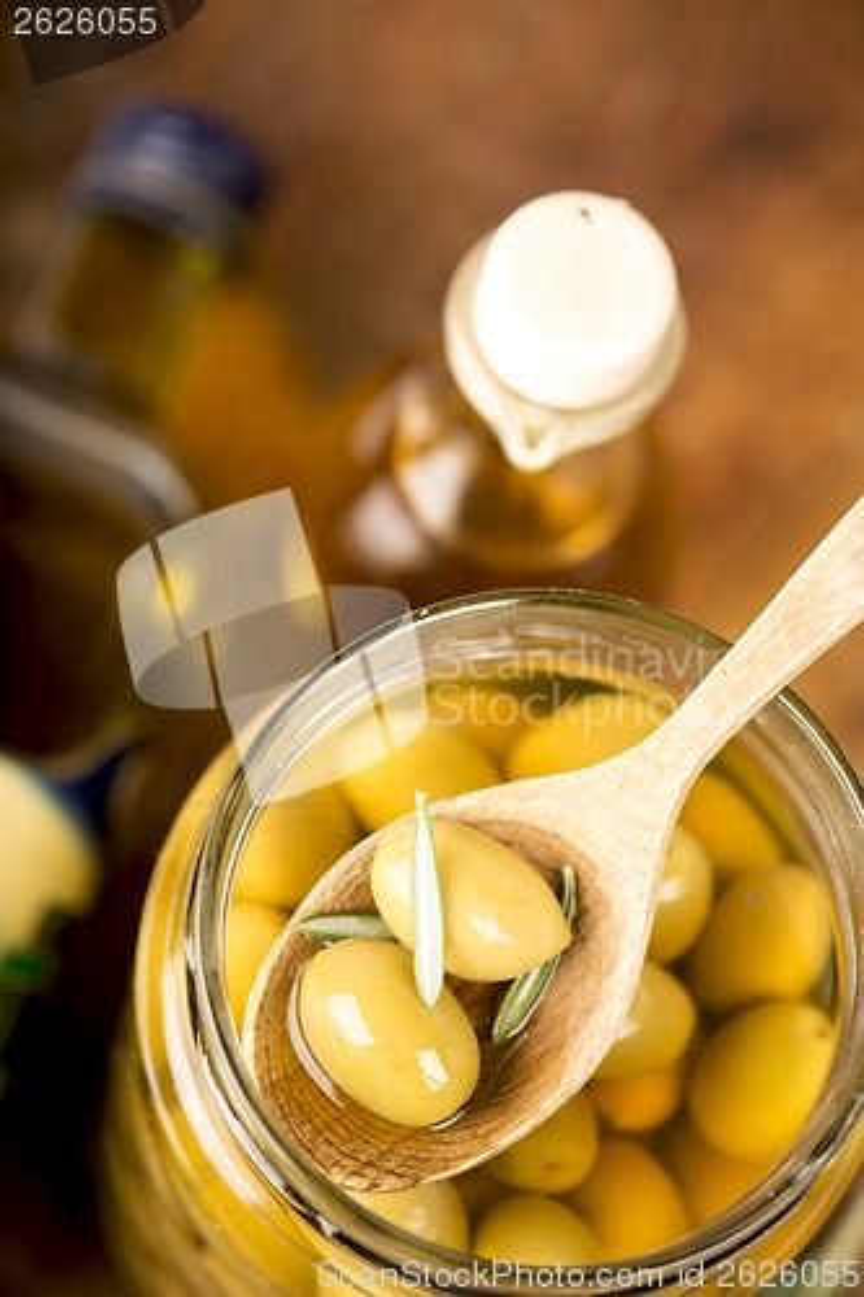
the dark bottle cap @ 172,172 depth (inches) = 19.9
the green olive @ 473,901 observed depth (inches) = 15.7
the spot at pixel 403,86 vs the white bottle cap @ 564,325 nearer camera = white bottle cap @ 564,325
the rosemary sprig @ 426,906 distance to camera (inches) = 15.6
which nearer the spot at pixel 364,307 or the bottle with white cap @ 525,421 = bottle with white cap @ 525,421
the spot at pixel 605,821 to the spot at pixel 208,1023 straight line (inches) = 2.4
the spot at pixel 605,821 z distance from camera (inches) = 16.2
